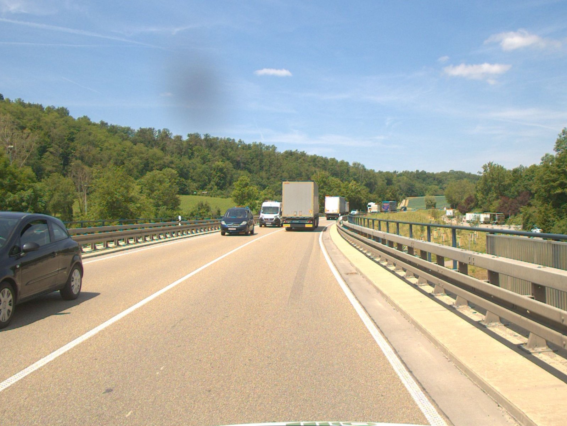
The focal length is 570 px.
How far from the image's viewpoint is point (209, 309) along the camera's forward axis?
8877mm

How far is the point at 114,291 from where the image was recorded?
1085 centimetres

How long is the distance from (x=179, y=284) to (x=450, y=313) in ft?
19.8

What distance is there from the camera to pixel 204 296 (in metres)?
10.1

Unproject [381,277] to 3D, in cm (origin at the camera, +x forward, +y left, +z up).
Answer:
(1252, -215, -134)

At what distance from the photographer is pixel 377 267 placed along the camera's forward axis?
1459 centimetres

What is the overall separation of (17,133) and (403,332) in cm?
7705

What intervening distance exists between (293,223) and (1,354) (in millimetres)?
39306

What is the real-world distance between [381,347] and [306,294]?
422cm

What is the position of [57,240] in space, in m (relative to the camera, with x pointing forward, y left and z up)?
(9.06, 3.54, -0.41)

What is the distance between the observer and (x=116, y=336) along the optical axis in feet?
22.7

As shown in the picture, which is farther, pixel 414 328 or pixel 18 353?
pixel 414 328

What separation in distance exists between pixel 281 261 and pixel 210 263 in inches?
86.6

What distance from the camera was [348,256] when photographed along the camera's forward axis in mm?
18823

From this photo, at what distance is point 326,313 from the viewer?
8.66 meters

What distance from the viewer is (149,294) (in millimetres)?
10386

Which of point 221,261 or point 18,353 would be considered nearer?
point 18,353

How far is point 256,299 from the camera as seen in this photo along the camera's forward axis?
32.6ft

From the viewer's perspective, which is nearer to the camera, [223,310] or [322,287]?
[223,310]

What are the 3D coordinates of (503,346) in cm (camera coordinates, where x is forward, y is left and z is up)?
(584, -227, -131)

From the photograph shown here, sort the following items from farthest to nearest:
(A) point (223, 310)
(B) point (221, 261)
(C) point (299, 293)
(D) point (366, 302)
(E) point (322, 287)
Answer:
(B) point (221, 261) > (E) point (322, 287) > (C) point (299, 293) > (D) point (366, 302) > (A) point (223, 310)

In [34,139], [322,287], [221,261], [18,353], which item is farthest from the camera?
[34,139]

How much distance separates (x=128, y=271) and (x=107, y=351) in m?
8.48
